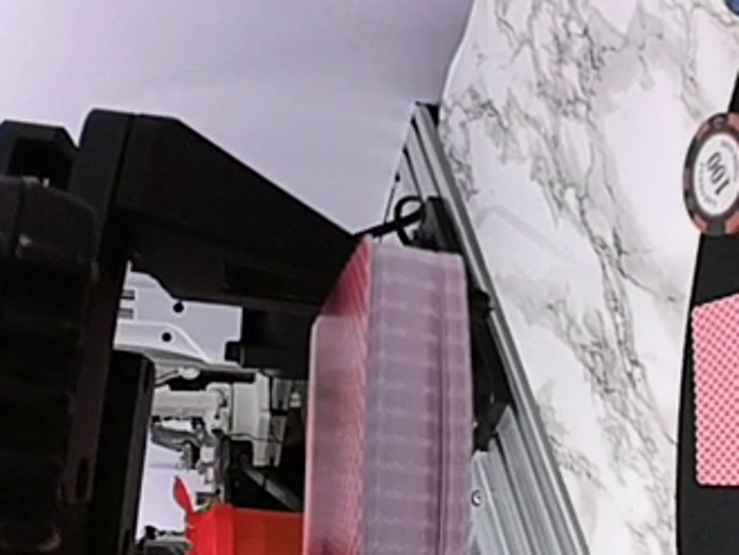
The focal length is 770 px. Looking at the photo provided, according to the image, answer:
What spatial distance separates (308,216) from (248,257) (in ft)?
0.046

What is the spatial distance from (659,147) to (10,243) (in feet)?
0.929

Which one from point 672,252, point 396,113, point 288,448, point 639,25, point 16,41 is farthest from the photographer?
point 288,448

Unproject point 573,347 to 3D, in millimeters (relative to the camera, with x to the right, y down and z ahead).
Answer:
(95, 33, 352)

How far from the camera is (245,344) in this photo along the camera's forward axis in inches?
17.26

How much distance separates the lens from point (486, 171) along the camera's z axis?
480 millimetres

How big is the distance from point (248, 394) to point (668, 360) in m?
1.199

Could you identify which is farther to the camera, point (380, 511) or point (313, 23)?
point (313, 23)

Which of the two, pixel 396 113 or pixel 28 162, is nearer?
pixel 28 162

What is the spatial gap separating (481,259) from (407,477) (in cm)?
37.9

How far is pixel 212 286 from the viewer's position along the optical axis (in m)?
0.168

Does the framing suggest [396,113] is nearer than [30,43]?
No

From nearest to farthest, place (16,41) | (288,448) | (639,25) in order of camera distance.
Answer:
(639,25) → (16,41) → (288,448)

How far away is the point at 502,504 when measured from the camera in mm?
416

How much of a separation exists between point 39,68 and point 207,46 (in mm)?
151

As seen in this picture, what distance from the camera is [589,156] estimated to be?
352 millimetres

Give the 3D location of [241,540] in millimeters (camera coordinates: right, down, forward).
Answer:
(-133, 267, 756)

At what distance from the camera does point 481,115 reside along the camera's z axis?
0.500 m

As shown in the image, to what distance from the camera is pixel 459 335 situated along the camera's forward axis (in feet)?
0.374

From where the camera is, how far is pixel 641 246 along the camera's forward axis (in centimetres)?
30.2

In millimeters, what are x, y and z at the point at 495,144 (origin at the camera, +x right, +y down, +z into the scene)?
(78, -82, 473)

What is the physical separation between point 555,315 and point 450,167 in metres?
0.206

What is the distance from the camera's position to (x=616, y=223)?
322mm
